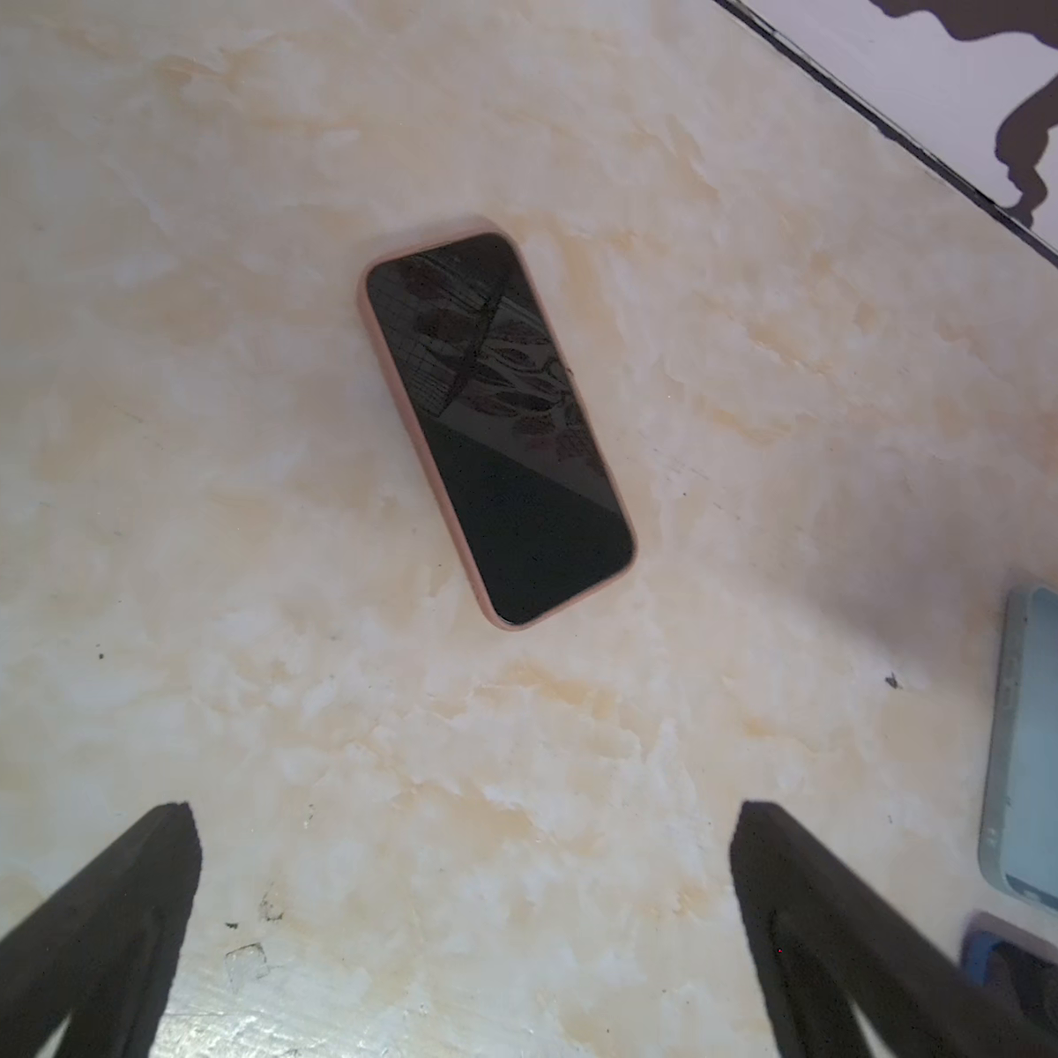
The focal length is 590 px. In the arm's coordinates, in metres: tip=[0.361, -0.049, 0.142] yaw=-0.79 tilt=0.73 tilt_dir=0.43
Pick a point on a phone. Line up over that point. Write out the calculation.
Phone: at (499, 431)
Going straight down, the gripper lands at: (355, 728)
Error right in the image: about 0.053 m
Error up in the image: about 0.108 m
Image right, in the arm's axes = (cos(yaw), sin(yaw)) = (cos(-0.79), sin(-0.79)) = (0.704, -0.710)
Image up, in the arm's axes = (-sin(yaw), cos(yaw)) = (0.710, 0.704)
Move = error right * image right + error up * image up = 0.053 * (0.704, -0.710) + 0.108 * (0.710, 0.704) = (0.114, 0.038) m
Goal = tip + move = (0.361, -0.049) + (0.114, 0.038) = (0.475, -0.011) m
Length of the move = sqrt(0.114^2 + 0.038^2) = 0.120 m
Lined up to begin with (within 0.02 m)? 0.120 >= 0.02, so no
